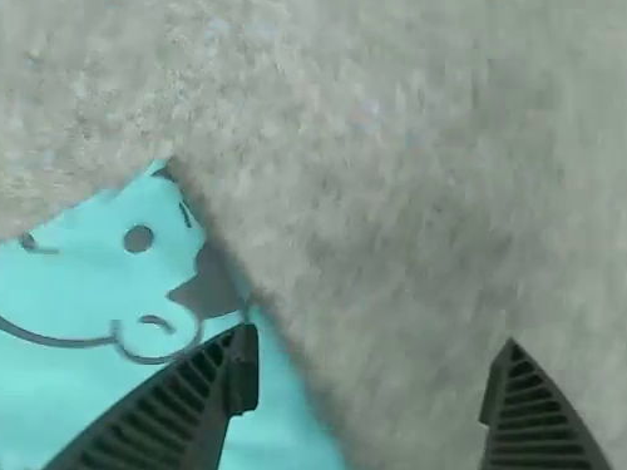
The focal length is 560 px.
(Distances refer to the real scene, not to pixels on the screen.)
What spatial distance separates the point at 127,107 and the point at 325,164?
0.248ft

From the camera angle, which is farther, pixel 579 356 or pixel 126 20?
pixel 579 356

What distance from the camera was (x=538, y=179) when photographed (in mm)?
239

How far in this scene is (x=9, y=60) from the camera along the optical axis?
19.5cm

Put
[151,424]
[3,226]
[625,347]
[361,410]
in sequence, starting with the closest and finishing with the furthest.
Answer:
1. [151,424]
2. [3,226]
3. [361,410]
4. [625,347]

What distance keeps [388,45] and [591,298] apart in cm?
13.4

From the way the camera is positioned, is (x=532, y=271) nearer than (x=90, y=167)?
No

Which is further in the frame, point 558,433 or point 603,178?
point 603,178

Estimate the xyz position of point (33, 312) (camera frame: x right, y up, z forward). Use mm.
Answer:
(-97, -27, 192)

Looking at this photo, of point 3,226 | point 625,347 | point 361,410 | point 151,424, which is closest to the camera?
point 151,424

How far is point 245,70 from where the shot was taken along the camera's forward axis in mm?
214

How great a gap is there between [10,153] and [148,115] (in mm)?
48

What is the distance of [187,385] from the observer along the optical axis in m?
0.107

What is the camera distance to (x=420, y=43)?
0.758ft

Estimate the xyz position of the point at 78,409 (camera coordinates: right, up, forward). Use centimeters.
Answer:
(-8.2, -6.1, 19.3)

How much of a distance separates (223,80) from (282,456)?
141 mm

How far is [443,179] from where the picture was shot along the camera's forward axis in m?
0.229

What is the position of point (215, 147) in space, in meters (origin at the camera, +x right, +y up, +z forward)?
(-0.036, 0.033, 0.209)

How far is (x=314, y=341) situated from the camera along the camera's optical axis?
212mm

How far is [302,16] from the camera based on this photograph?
220mm

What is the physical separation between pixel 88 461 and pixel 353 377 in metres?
0.140

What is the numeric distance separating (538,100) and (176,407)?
20.3 centimetres

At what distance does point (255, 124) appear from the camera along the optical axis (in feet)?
0.699
